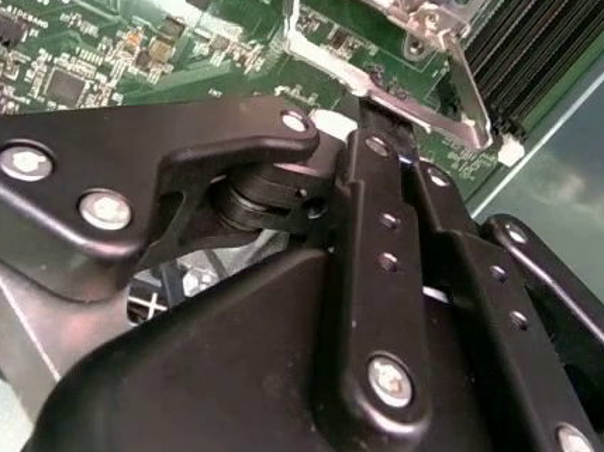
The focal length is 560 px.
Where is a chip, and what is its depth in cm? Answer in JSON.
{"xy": [65, 88], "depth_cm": 19.6}
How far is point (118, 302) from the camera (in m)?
0.072
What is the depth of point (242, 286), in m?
0.075
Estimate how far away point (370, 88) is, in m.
0.155
